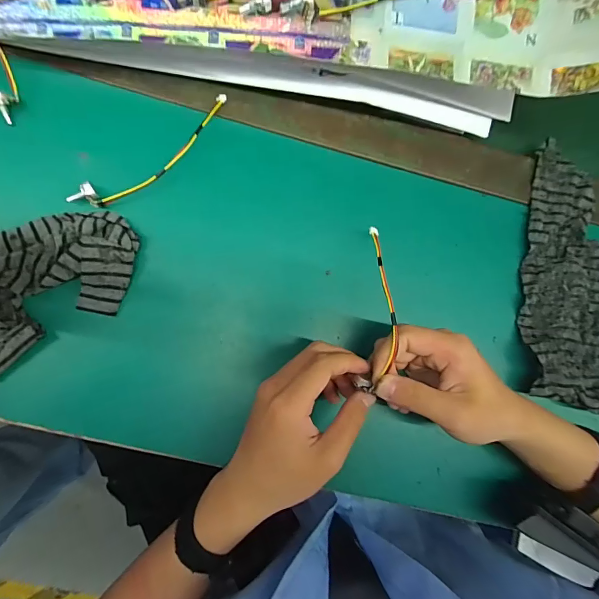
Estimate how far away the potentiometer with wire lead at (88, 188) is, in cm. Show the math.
Opposite edges: (67, 202), (226, 97)
Actual span ≈ 16.7 cm
Apparent span = √((226 − 67)² + (202 − 97)²) = 191 px
Focal length ≈ 380 px
Distance = focal length × actual span ÷ apparent span = 380 × 16.7 ÷ 191 = 33.2 cm
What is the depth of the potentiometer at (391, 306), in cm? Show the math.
Opposite edges: (377, 229), (363, 390)
Actual span ≈ 12.8 cm
Apparent span = √((377 − 363)² + (390 − 229)²) = 162 px
Distance = focal length × actual span ÷ apparent span = 380 × 12.8 ÷ 162 = 30.0 cm
